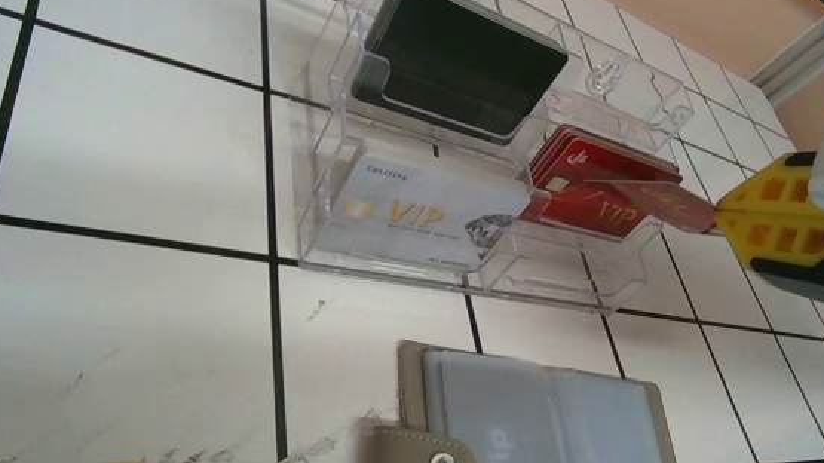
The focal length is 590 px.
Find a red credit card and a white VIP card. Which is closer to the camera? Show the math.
Red credit card: at (642, 201), depth ≈ 29.5 cm
White VIP card: at (412, 208), depth ≈ 25.4 cm
Compare the depths: 25.4 < 29.5
Closer to the camera: white VIP card
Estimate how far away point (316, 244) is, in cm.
25.5
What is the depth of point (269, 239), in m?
0.250
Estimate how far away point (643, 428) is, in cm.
30.3
